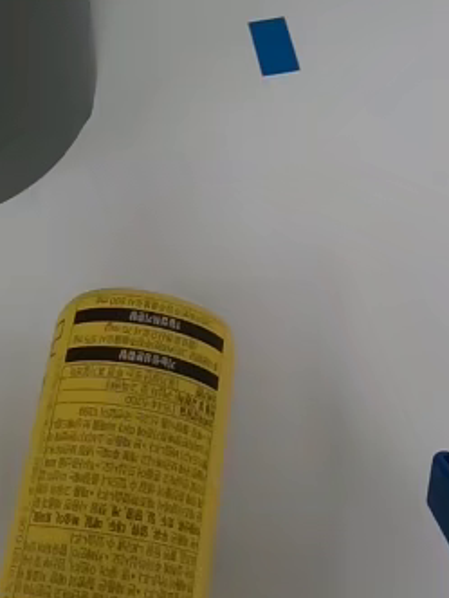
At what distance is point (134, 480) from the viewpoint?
201mm

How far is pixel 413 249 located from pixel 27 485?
0.183 m

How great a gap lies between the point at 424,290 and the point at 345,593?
12.1 cm

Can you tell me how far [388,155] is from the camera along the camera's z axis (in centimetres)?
32.4

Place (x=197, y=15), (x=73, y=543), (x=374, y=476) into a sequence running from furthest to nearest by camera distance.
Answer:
(x=197, y=15), (x=374, y=476), (x=73, y=543)

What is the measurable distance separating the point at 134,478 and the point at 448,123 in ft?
0.740

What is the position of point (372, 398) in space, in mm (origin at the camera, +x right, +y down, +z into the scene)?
(55, 38, 274)

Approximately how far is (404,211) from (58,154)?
157 mm

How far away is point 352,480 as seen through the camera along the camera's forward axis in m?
0.261

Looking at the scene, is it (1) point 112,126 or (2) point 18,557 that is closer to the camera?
(2) point 18,557

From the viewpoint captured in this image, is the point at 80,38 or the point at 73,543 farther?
the point at 80,38

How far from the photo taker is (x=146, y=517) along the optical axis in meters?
0.198

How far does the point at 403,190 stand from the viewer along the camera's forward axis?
0.316 m

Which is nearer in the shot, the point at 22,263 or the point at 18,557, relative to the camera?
the point at 18,557

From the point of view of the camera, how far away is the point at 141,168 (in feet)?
1.063

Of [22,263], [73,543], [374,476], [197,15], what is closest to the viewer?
[73,543]

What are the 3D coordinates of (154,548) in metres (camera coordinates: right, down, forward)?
(-0.020, 0.069, 0.196)

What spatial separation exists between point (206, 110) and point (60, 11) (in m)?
0.087

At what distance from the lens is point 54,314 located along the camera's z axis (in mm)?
292

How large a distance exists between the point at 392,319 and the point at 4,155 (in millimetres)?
174

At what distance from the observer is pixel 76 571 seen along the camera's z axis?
0.620 ft

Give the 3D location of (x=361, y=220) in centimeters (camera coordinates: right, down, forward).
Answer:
(5.8, -3.4, 30.9)

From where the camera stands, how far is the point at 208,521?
215mm
